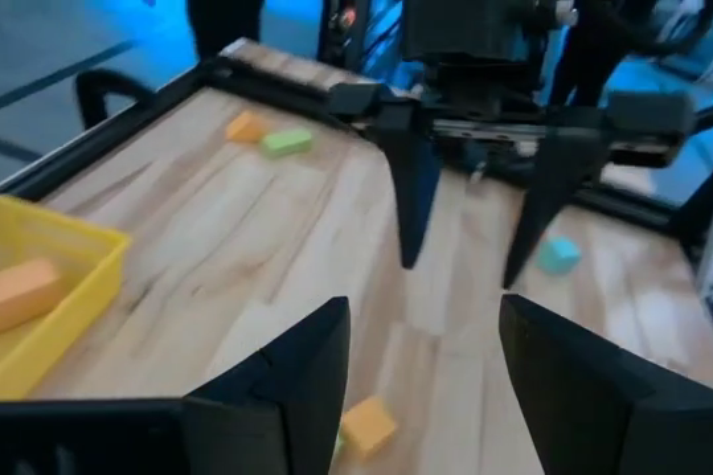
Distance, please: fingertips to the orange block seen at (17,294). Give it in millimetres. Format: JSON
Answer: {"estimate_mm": 331}
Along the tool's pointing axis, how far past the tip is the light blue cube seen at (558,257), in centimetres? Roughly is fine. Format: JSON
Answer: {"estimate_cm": 36}
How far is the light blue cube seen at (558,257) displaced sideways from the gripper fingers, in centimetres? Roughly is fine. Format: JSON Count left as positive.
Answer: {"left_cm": -19}
